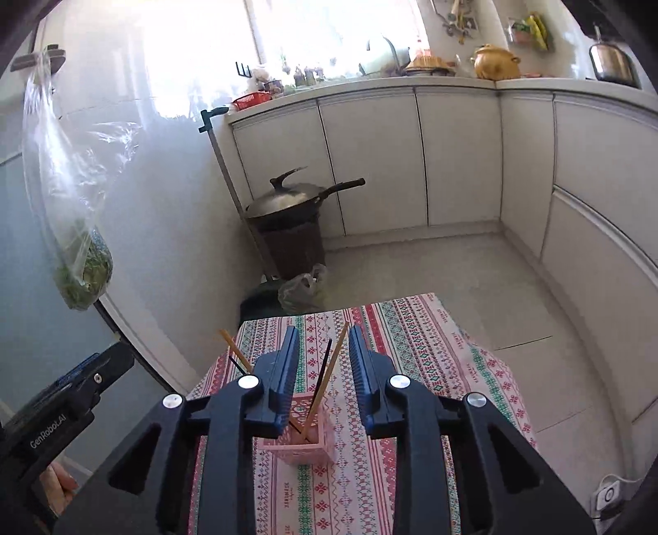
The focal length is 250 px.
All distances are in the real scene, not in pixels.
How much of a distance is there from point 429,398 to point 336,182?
1.10 meters

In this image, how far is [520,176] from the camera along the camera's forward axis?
30.43 inches

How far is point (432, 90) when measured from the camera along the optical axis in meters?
0.78

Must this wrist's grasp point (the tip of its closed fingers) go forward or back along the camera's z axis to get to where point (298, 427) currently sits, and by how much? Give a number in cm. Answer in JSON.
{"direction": "forward", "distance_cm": 15.9}

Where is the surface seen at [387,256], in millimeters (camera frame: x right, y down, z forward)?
(297, -74, 1179)

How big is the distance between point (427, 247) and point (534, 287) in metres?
0.56

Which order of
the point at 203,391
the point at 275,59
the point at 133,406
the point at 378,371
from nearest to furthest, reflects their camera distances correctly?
1. the point at 378,371
2. the point at 133,406
3. the point at 203,391
4. the point at 275,59

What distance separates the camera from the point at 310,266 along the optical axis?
1038 millimetres

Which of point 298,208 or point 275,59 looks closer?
point 298,208

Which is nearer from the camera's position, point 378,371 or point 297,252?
point 378,371

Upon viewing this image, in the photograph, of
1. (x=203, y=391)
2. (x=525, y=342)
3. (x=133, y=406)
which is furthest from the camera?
(x=525, y=342)

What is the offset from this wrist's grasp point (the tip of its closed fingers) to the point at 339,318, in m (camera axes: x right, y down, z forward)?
(0.029, 0.061, 0.396)

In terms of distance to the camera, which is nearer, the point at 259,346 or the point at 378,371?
the point at 378,371

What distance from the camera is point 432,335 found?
0.43 metres

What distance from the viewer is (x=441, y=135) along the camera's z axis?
2.910 feet

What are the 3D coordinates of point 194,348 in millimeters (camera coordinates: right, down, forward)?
(-397, 234, 676)

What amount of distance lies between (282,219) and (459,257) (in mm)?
797

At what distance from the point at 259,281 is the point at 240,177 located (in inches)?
19.56

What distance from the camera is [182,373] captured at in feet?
1.54

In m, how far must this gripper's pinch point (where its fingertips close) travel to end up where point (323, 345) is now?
0.36

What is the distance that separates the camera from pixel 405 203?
1101 mm

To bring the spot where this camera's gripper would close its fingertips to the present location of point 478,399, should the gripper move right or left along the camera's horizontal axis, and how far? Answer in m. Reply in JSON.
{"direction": "right", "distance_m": 0.050}

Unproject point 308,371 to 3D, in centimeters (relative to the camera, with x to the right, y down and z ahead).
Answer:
(-2.9, 17.7, 42.8)

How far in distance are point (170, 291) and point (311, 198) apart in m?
0.55

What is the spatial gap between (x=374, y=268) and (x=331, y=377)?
76.9cm

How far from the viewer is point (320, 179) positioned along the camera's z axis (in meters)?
1.08

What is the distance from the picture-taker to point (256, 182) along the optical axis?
1.11 m
